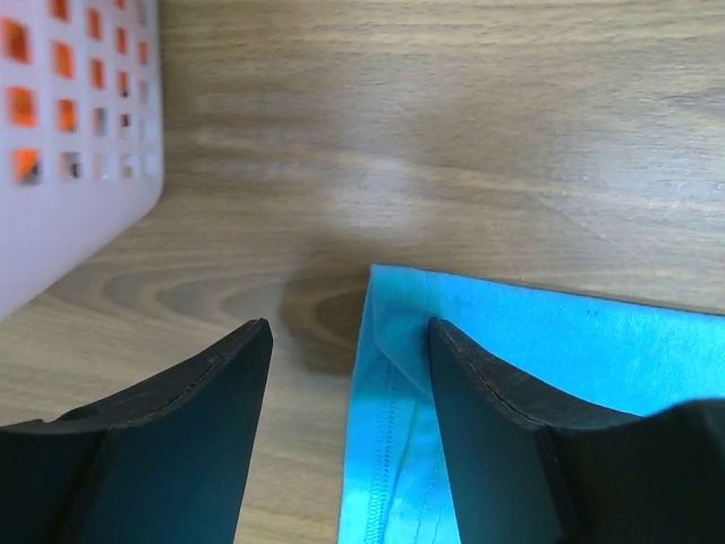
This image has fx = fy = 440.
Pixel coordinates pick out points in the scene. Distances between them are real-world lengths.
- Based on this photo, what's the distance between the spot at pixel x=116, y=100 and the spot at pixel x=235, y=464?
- ~103 mm
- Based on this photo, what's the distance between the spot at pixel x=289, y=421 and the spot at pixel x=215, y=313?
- ~50 mm
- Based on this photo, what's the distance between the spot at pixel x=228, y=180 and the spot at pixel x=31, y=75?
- ~67 mm
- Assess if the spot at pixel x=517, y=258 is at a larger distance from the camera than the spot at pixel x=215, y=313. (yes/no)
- no
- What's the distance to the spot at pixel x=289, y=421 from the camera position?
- ~172 mm
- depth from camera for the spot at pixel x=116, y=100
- ~122 mm
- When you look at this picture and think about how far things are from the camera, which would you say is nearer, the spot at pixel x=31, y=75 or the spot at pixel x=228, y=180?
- the spot at pixel x=31, y=75
